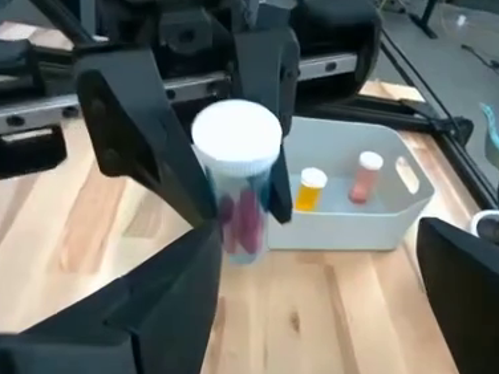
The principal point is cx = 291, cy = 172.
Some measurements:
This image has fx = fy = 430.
<question>the fingertips are the origin. camera axes are x right, y down, z forward. where is the small bottle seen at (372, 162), in centimeters?</question>
<answer>(8.6, -2.6, 38.1)</answer>
